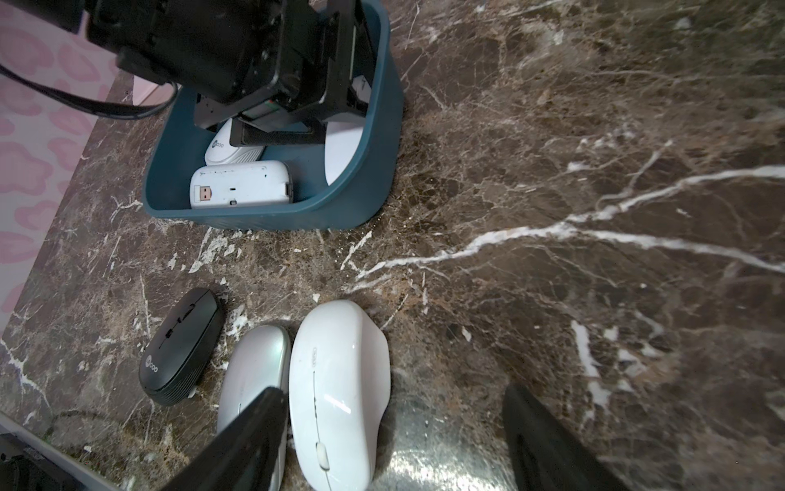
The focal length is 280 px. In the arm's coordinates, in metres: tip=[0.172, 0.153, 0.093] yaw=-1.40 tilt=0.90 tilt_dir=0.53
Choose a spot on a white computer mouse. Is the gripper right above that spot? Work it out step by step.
White computer mouse: pixel (339, 372)
Spot straight below the gripper: (448, 384)
Error right in the picture ≈ -0.059 m
Error up in the picture ≈ 0.006 m
Picture right, in the arm's axes = (cos(yaw), sin(yaw)) = (cos(-1.40), sin(-1.40)) = (0.170, -0.985)
Picture up, in the arm's axes = (-sin(yaw), cos(yaw)) = (0.985, 0.170)
Move = error right * picture right + error up * picture up = -0.059 * (0.170, -0.985) + 0.006 * (0.985, 0.170) = (-0.004, 0.059) m
New position = tip + move = (0.172, 0.153) + (-0.004, 0.059) = (0.168, 0.212) m
Length of the move = sqrt((-0.004)^2 + 0.059^2) = 0.059 m
Lined up (within 0.02 m)? 0.059 >= 0.02, so no
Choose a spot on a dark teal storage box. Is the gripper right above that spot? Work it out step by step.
Dark teal storage box: pixel (342, 205)
Spot straight below the gripper: (448, 384)
Error right in the picture ≈ -0.051 m
Error up in the picture ≈ 0.101 m
Picture right, in the arm's axes = (cos(yaw), sin(yaw)) = (cos(-1.40), sin(-1.40)) = (0.170, -0.985)
Picture up, in the arm's axes = (-sin(yaw), cos(yaw)) = (0.985, 0.170)
Move = error right * picture right + error up * picture up = -0.051 * (0.170, -0.985) + 0.101 * (0.985, 0.170) = (0.091, 0.067) m
New position = tip + move = (0.172, 0.153) + (0.091, 0.067) = (0.263, 0.220) m
Length of the move = sqrt(0.091^2 + 0.067^2) = 0.113 m
Lined up (within 0.02 m)? 0.113 >= 0.02, so no
